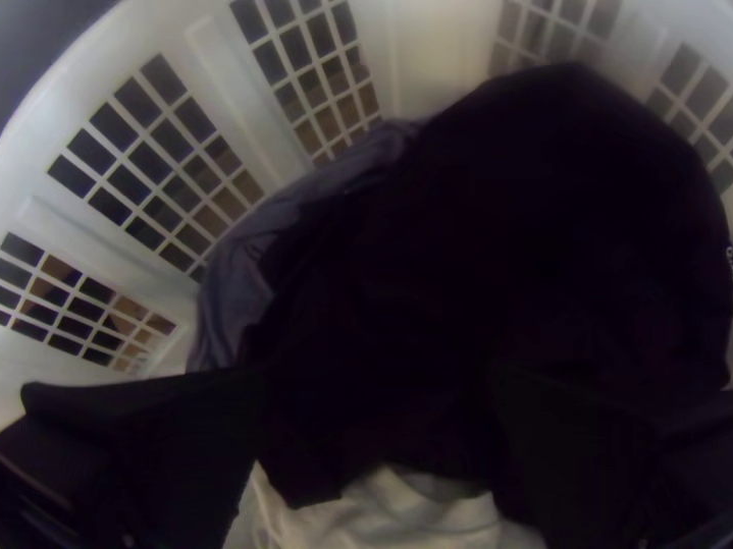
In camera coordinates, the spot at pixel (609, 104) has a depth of 0.141 m.
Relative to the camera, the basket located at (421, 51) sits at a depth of 0.251 m.
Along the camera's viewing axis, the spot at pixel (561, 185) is 0.167 m out.
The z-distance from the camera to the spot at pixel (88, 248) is 0.194 m.
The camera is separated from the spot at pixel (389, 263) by 0.200 m.
